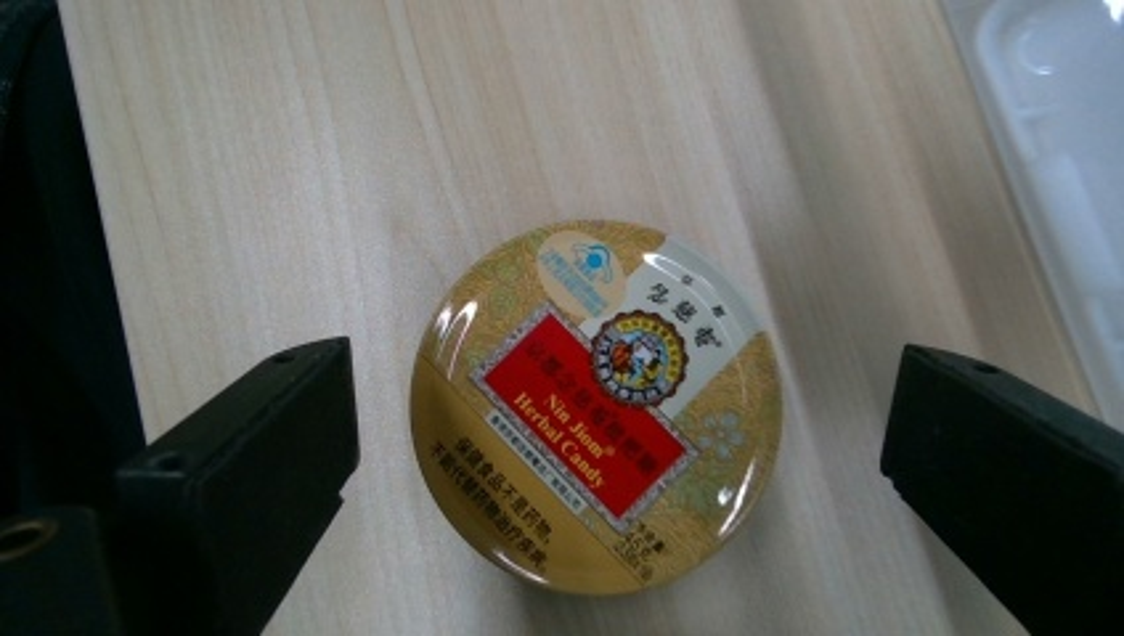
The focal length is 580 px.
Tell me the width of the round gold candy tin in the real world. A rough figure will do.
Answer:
7 centimetres
